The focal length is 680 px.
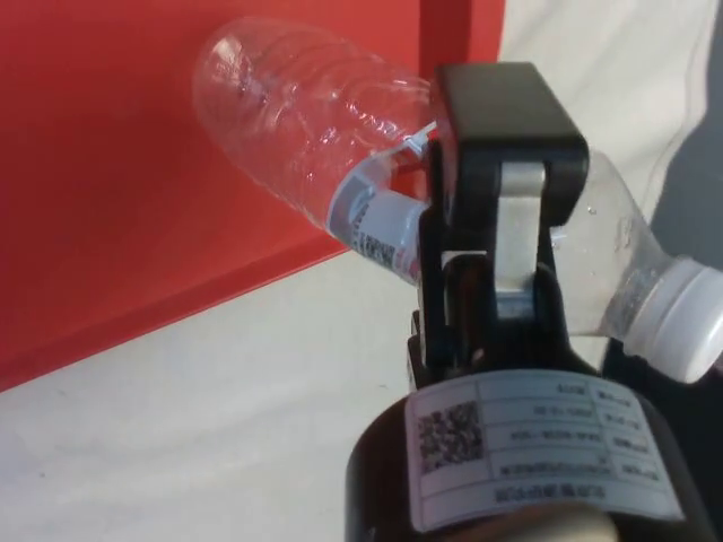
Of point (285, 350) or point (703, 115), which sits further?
point (703, 115)

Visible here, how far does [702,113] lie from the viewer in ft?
1.841

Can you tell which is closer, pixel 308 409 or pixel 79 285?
pixel 79 285

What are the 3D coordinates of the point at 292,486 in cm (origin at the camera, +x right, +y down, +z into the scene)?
(-6.2, 17.5, 59.4)

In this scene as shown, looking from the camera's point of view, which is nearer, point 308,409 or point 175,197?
point 175,197

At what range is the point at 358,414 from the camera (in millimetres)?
582

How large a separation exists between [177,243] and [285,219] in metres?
0.064

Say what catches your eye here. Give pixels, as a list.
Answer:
- bottle [305,107]

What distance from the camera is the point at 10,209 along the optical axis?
0.322 m

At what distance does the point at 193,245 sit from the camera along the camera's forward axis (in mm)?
387

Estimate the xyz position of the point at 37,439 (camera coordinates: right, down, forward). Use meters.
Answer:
(-0.195, 0.094, 0.416)

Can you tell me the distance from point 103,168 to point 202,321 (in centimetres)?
12.5

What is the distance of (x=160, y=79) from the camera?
32.0cm

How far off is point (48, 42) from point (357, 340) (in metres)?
0.301

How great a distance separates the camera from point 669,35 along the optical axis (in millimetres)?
490

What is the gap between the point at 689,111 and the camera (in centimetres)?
55.1

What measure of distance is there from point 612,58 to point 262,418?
0.358 metres

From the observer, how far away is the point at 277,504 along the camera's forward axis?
59.9 cm
